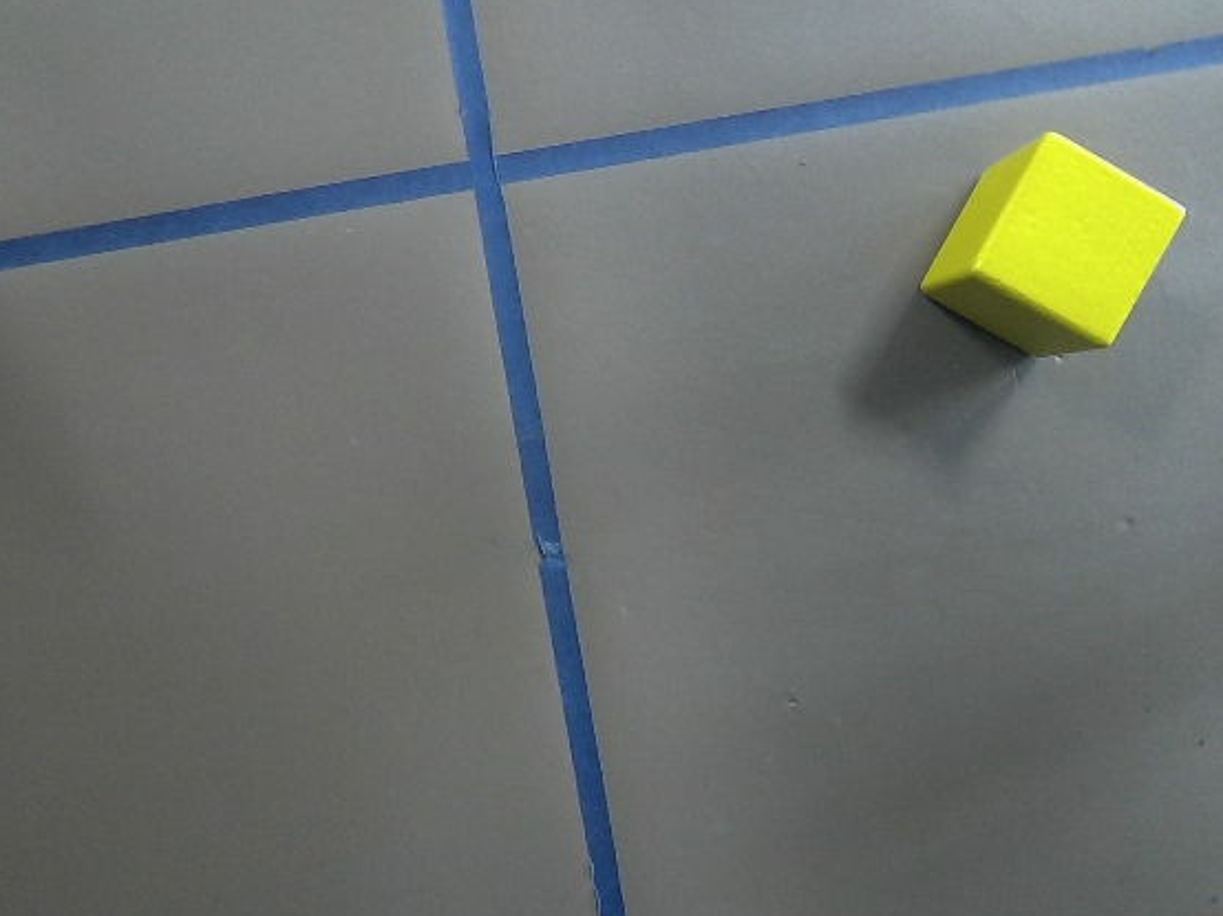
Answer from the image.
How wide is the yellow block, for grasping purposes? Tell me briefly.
About 6 centimeters across.
